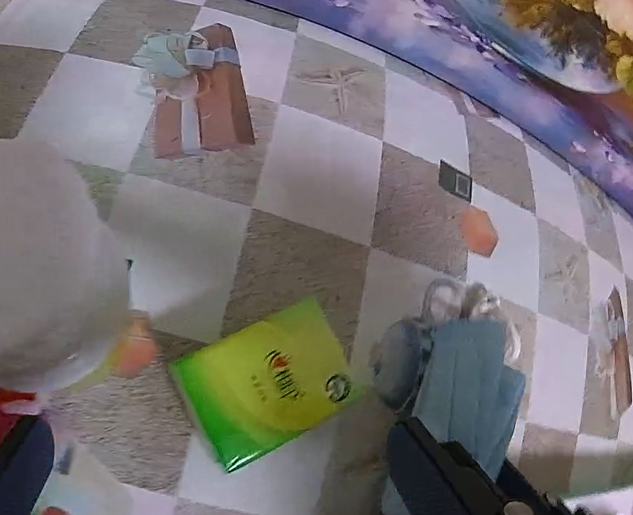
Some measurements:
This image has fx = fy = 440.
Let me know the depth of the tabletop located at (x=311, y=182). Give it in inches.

8.7 in

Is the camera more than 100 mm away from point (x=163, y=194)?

Yes

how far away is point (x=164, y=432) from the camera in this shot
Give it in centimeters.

16.0 cm

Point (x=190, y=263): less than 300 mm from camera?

Yes

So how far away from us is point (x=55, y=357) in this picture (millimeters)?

81 mm

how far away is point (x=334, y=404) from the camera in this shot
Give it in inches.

6.5 in

